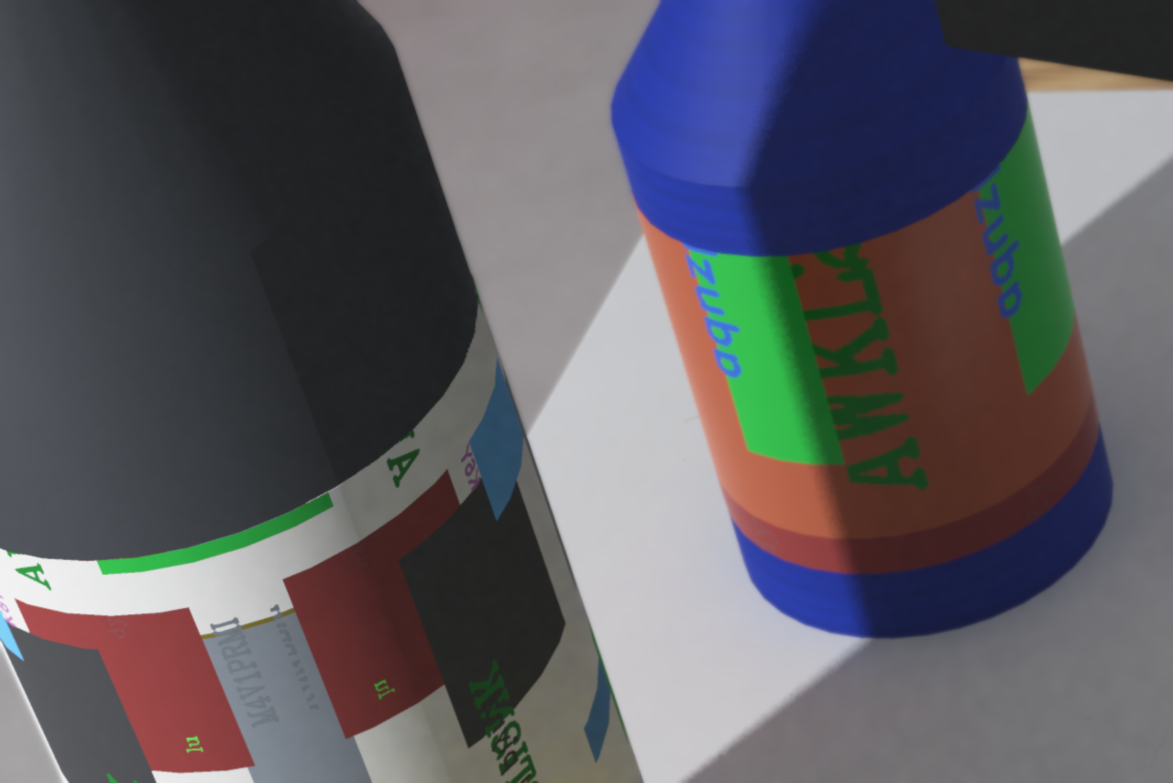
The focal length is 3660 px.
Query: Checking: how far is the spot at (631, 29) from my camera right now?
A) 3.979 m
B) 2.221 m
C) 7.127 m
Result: B
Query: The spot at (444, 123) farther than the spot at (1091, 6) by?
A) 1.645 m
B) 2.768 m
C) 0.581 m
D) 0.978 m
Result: A
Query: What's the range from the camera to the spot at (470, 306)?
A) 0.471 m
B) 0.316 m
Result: A
